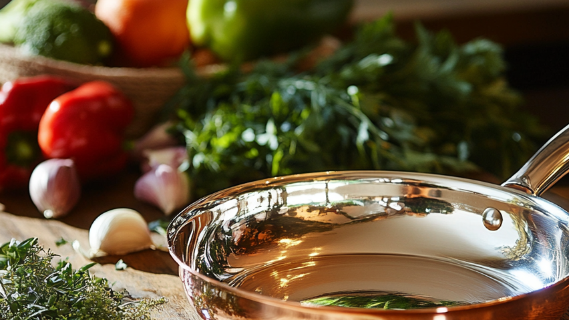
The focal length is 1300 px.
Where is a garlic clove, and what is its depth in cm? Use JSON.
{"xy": [119, 233], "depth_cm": 78.0}
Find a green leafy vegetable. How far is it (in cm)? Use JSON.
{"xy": [357, 111], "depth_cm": 87.6}
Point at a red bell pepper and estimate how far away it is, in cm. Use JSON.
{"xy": [87, 129], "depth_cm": 87.8}
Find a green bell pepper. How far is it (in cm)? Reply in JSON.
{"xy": [268, 7], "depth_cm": 100.5}
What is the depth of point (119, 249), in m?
0.78
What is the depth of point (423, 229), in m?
0.75
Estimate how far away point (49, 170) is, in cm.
85.1
